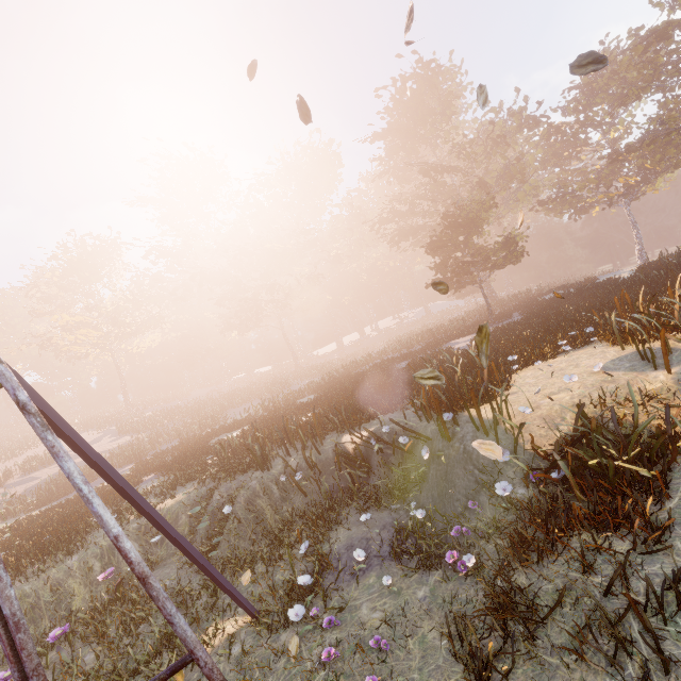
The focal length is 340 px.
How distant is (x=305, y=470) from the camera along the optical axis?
31.8ft

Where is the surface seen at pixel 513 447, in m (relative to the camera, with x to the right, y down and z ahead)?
(3.12, 1.93, 6.15)

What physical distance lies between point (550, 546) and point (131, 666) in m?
6.65

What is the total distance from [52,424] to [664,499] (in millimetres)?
6994

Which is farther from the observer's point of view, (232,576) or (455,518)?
(232,576)

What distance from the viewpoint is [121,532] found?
7.49 ft

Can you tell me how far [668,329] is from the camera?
7719 millimetres

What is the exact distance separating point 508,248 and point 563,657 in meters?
23.3

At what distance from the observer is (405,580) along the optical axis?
5148mm

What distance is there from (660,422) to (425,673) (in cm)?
543

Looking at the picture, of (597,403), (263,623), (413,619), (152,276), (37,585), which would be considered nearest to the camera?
(413,619)

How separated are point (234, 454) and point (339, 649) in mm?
10003

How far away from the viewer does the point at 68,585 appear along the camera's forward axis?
8477mm

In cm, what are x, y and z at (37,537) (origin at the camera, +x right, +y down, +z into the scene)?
(-1086, 708, 1221)

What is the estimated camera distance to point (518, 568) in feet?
14.1

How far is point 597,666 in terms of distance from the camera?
2924mm

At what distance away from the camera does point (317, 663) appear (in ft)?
13.8

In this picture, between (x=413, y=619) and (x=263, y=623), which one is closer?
(x=413, y=619)

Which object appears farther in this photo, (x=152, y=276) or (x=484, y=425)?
(x=152, y=276)

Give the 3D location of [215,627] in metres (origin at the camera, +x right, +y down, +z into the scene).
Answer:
(-2.08, 4.76, 5.66)

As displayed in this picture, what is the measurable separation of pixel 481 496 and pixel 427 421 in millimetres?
2839

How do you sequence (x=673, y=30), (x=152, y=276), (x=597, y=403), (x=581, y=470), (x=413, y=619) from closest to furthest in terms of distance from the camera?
1. (x=413, y=619)
2. (x=581, y=470)
3. (x=597, y=403)
4. (x=673, y=30)
5. (x=152, y=276)

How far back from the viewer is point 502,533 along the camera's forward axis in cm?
464
